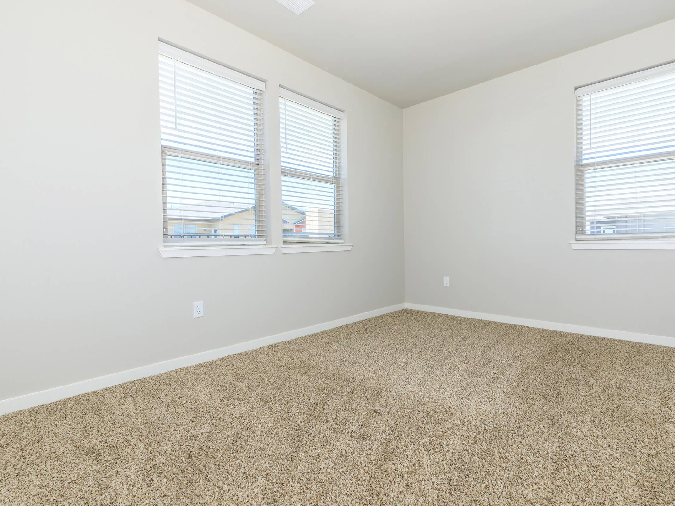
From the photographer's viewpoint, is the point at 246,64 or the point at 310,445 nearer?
the point at 310,445

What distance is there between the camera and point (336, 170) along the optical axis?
3623mm

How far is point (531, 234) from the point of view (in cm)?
329

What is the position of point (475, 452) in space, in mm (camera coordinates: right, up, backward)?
(531, -764, -1341)

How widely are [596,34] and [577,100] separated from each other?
50 cm

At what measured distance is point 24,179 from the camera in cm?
187

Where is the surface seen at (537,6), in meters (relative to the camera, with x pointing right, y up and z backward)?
(1.37, 1.69, -2.37)

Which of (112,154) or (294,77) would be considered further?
(294,77)

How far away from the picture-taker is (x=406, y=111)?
4223mm

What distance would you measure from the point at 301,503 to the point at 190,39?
2.74 meters

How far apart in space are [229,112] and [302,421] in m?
2.24

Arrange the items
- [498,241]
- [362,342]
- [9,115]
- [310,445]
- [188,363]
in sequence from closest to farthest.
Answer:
1. [310,445]
2. [9,115]
3. [188,363]
4. [362,342]
5. [498,241]

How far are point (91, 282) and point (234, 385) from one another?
3.25 ft

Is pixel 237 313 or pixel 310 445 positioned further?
pixel 237 313

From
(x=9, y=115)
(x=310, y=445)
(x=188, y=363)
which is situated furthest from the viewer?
(x=188, y=363)

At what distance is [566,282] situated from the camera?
3.10m

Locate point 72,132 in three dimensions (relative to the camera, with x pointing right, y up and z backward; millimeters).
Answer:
(-1437, 659, -2011)

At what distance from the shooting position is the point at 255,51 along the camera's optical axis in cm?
282

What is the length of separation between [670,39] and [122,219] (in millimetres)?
4018

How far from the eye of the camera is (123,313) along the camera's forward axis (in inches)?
86.0

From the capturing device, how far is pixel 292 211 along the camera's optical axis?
10.4ft

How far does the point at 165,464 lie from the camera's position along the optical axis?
135 centimetres

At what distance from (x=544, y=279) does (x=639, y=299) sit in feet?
2.32
